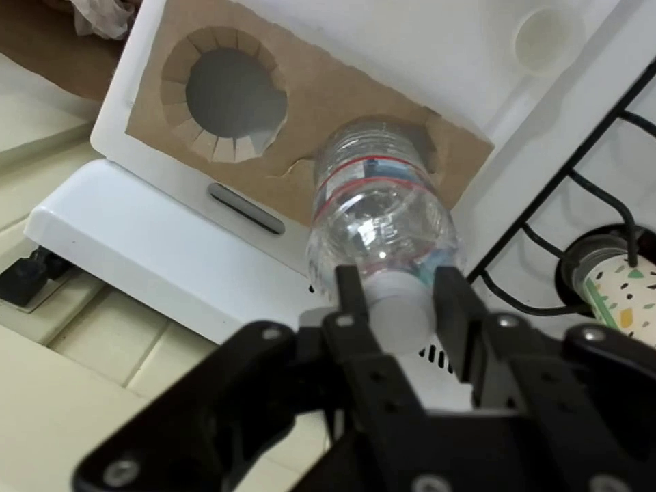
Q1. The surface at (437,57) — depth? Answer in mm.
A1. About 369 millimeters.

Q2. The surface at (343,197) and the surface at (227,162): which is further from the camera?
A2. Looks like the surface at (227,162).

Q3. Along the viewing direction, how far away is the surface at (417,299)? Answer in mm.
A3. That's 165 millimeters.

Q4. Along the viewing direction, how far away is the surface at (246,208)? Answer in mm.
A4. About 442 millimeters from the camera.

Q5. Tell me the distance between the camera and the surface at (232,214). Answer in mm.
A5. The camera is 444 millimeters from the surface at (232,214).

